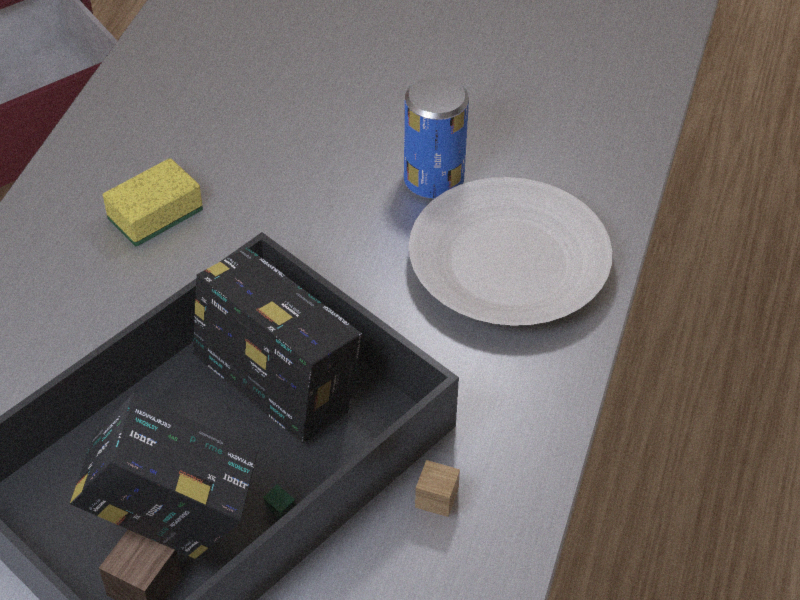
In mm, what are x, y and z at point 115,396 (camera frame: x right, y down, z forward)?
(-269, 91, 1325)

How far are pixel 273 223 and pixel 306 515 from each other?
16.15 inches

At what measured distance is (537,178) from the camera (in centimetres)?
153.3

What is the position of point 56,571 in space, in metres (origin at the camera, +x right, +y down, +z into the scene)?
(-0.295, 0.234, 1.204)

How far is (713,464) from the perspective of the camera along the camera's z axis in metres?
2.039

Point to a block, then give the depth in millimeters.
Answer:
(279, 501), 1228 millimeters

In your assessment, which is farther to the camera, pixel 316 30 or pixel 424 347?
pixel 316 30

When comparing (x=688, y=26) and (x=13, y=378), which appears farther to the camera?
(x=688, y=26)

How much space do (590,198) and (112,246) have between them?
51.2cm

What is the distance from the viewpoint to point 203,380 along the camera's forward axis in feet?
4.402

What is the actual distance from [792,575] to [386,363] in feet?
2.855

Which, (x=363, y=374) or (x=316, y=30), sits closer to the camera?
(x=363, y=374)

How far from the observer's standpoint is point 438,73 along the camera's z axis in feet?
5.410

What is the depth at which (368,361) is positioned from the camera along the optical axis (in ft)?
4.428

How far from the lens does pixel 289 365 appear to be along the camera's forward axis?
4.066ft

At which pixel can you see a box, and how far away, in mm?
[165, 477], 1097 mm

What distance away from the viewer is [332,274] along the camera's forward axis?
1437 millimetres

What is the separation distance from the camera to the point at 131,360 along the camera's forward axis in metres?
1.313

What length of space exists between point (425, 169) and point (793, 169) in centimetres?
118.3
